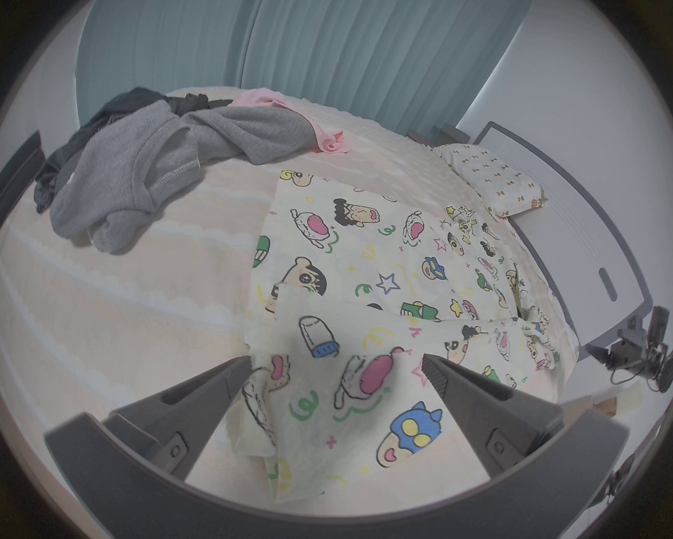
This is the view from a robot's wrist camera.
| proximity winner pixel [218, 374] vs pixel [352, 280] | pixel [218, 374] |
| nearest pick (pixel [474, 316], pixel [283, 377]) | pixel [283, 377] |
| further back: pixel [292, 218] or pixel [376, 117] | pixel [376, 117] |
